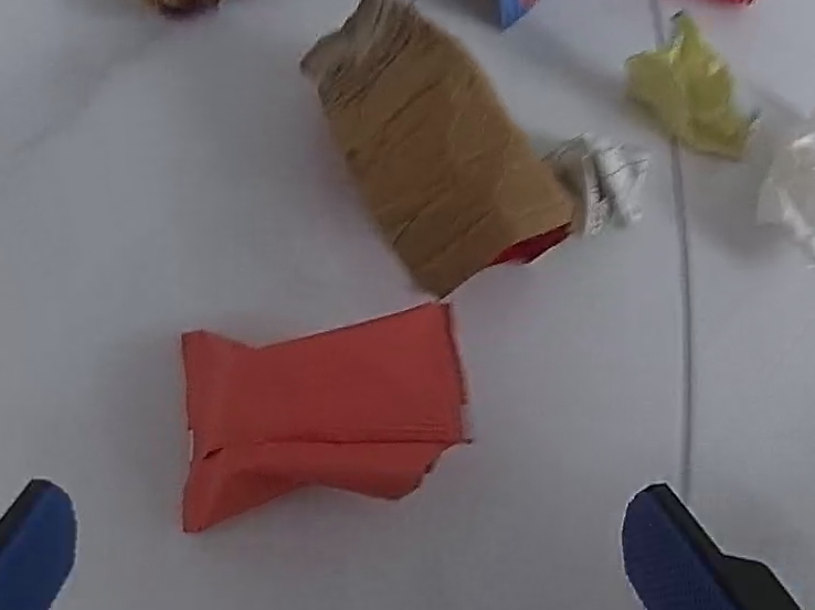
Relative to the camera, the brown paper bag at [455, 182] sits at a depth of 18 centimeters.
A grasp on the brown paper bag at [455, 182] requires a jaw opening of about 5 centimeters.
